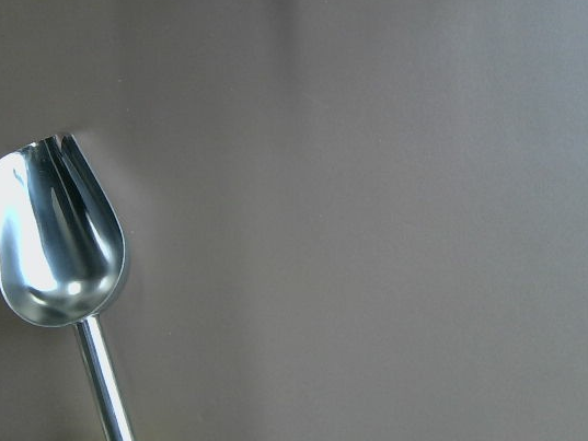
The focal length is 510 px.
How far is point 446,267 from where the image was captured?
0.383 meters

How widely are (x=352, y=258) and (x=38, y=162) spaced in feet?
0.813

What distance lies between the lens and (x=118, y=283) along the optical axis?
1.250 feet

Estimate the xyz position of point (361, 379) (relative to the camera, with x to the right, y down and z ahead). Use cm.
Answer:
(5.1, 12.0, 38.9)

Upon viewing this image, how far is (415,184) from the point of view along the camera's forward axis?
0.381 metres

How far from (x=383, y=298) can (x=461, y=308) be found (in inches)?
2.27

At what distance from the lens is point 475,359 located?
1.265 feet

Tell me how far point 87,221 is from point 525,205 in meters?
0.327

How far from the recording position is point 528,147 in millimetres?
378

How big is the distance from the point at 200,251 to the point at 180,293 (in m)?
0.037

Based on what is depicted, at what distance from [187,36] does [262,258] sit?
180 mm

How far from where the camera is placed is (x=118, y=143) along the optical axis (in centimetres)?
38.7

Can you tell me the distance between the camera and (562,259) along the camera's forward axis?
0.381 metres

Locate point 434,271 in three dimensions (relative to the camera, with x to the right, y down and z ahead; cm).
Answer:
(10.5, 3.8, 38.4)

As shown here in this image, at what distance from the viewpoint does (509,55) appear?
376mm

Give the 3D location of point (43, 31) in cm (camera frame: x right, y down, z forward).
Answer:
(-19.6, -14.8, 38.5)

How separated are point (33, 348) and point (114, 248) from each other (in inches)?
4.19

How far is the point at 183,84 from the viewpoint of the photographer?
0.383 metres
